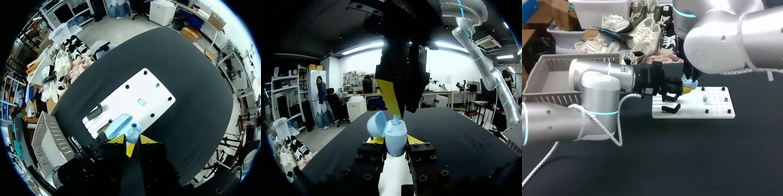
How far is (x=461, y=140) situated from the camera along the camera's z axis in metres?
0.224

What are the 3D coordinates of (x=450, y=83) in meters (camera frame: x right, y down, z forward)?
(1.731, -0.636, 2.411)

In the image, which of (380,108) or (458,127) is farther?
(380,108)

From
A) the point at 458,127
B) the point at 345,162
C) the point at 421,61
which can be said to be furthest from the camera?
the point at 458,127

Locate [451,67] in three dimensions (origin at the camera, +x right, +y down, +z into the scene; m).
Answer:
(2.115, -1.375, 2.675)

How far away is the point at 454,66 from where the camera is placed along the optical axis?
104.43 inches

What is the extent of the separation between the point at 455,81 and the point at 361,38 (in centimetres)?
397.8

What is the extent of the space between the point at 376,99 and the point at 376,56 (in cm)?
167.9

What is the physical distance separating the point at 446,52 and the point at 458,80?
1.254m

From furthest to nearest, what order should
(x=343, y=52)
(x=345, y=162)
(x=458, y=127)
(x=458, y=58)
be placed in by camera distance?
(x=458, y=58)
(x=343, y=52)
(x=458, y=127)
(x=345, y=162)

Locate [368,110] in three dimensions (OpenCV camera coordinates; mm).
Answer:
(-919, 242, 2619)

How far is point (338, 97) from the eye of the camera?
2.643 metres

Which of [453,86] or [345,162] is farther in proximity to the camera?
[453,86]

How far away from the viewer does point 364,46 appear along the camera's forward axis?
238.4cm

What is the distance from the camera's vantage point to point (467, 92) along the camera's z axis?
1907 millimetres

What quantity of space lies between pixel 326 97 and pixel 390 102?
241.3 cm

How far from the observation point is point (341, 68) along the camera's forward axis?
302.7cm

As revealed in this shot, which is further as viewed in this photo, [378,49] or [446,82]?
[378,49]

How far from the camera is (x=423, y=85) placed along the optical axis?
88mm

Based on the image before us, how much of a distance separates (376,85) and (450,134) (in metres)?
2.835

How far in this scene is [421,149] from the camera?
0.238 feet

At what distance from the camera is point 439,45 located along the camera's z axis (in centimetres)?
258.9

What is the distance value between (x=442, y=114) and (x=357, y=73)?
3.336 m
